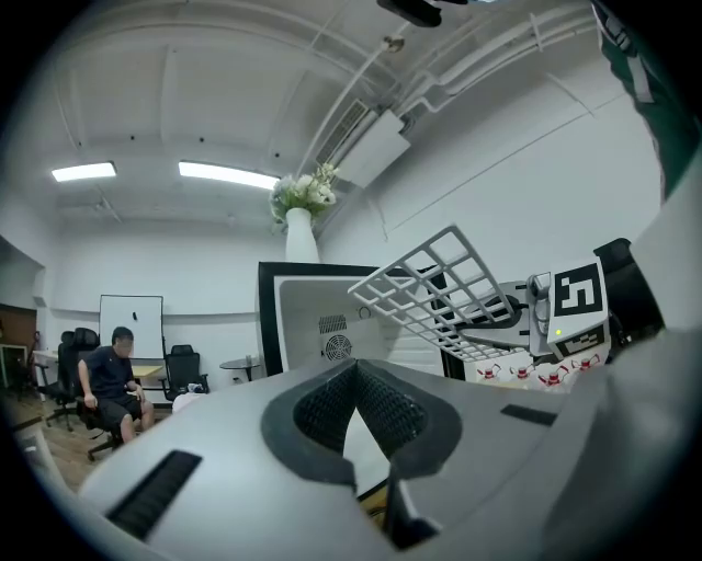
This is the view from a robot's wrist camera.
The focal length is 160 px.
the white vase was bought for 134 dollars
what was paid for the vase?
134 dollars
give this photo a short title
robot gripper in a white-walled workspace
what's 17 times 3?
51
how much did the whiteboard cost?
i can't tell the whiteboard's price from a photo.
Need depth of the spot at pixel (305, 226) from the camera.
460 millimetres
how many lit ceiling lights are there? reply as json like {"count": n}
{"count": 2}
